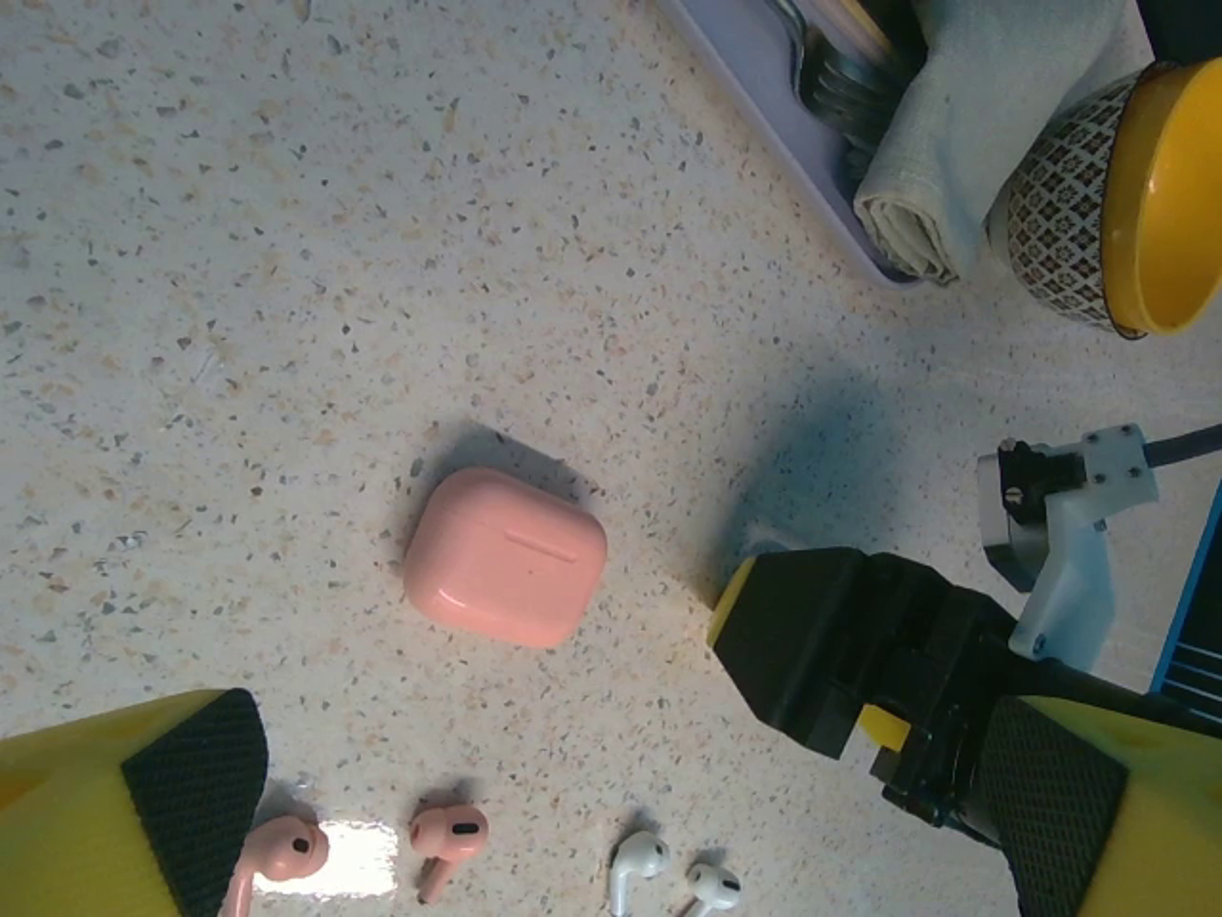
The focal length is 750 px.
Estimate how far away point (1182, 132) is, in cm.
33.4
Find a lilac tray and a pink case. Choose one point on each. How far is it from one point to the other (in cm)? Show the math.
Lilac tray: at (736, 37), depth ≈ 24.0 cm
Pink case: at (503, 564), depth ≈ 20.3 cm
Gap in the image plane ≈ 18.0 cm
Depth gap = 24.0 - 20.3 = 3.7 cm
Total distance = √(gap in the image plane² + depth gap²) = √(18.0² + 3.7²) = 18.4 cm
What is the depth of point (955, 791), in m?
0.213
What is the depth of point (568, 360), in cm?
22.9
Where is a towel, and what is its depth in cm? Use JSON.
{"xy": [1003, 65], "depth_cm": 26.7}
